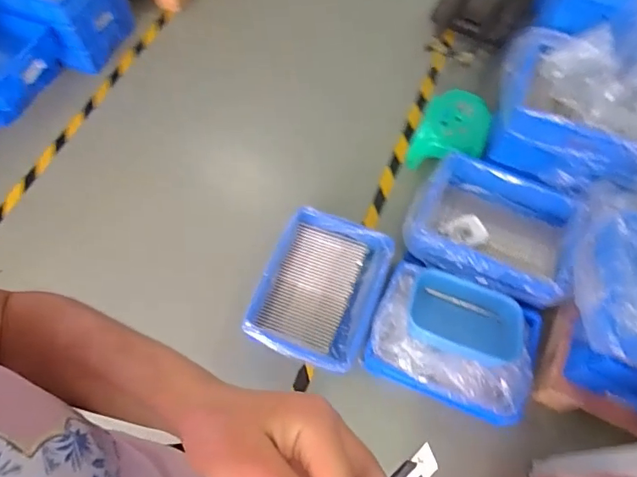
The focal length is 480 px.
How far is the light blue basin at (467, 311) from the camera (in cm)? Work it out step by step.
Edges: (411, 299), (525, 341)
True size ≈ 32.2 cm
Apparent size = sqrt((525 - 411)^2 + (341 - 299)^2) = 121 px
Depth = focal length * true size / apparent size = 480 * 32.2 / 121 = 127.7 cm
